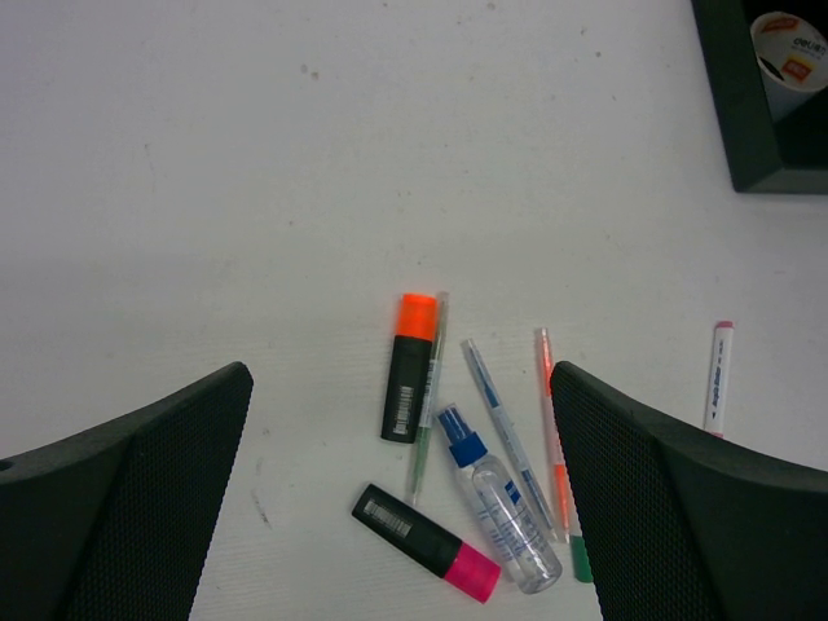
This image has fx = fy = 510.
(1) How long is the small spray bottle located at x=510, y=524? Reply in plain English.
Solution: About 0.127 meters, I think.
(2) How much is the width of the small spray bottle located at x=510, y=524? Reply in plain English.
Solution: I'd say 0.031 meters.
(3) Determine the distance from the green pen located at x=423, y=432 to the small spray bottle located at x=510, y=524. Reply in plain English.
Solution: Around 0.081 meters, point to point.
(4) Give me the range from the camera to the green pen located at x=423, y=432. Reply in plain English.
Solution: The depth is 0.348 meters.
